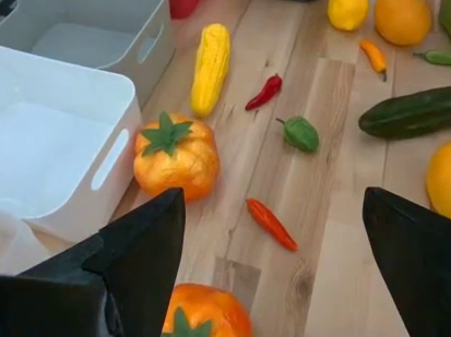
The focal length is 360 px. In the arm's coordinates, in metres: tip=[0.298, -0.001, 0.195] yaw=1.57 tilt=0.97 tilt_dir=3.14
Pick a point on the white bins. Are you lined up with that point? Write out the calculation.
White bins: at (10, 152)
Where the gripper would land, going straight down: (255, 321)
Error right in the image ≈ -0.249 m
Error up in the image ≈ 0.157 m
Image right, in the arm's axes = (cos(yaw), sin(yaw)) = (cos(1.57), sin(1.57)) = (0.001, 1.000)
Image up, in the arm's axes = (-sin(yaw), cos(yaw)) = (-1.000, 0.001)
Move = error right · image right + error up · image up = -0.249 · (0.001, 1.000) + 0.157 · (-1.000, 0.001) = (-0.157, -0.249) m
New position = tip + move = (0.298, -0.001) + (-0.157, -0.249) = (0.141, -0.250) m
Distance to move = √((-0.157)² + (-0.249)²) = 0.294 m
Lined up (within 0.02 m)? 0.294 ≥ 0.02, so no
